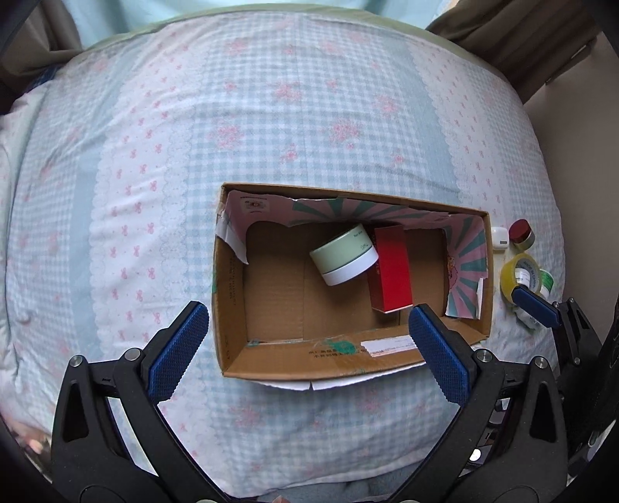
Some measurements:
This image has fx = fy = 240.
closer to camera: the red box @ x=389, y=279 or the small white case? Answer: red box
